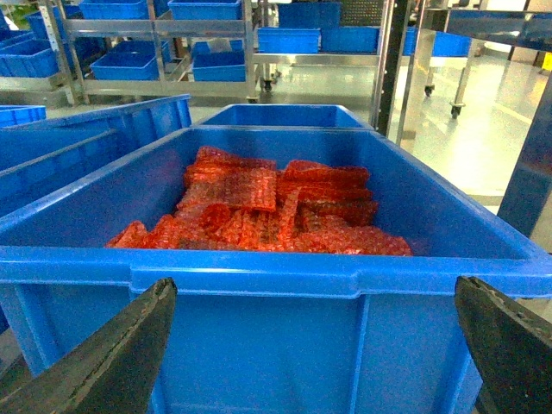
Check which of the spot at column 118, row 147 and the spot at column 292, row 207 is farther from the camera. Reply in plain English.
Comparing the spot at column 292, row 207 and the spot at column 118, row 147, the more distant object is the spot at column 118, row 147.
What distance is there between the spot at column 522, row 232 and the spot at column 292, row 207 in metres? A rough figure will do. Reply in plain English.
The distance separating the spot at column 522, row 232 and the spot at column 292, row 207 is roughly 0.26 m.
Could you estimate how far the spot at column 338, row 184 is from the camera in metres? A rough figure will do. Reply in plain English.
The estimated depth of the spot at column 338, row 184 from the camera is 0.56 m.
distance camera the spot at column 72, row 385
[metres] A rough figure will do. Reply in plain English.
The picture puts the spot at column 72, row 385 at a depth of 0.06 m.
camera to the spot at column 522, row 232 distance pls
[metres] A rough figure will do. Reply in plain English.
The spot at column 522, row 232 appears at a camera distance of 0.32 m.
Is the distance from the camera to the spot at column 129, row 217 smaller than the distance from the camera to the spot at column 59, row 313?
Nope.
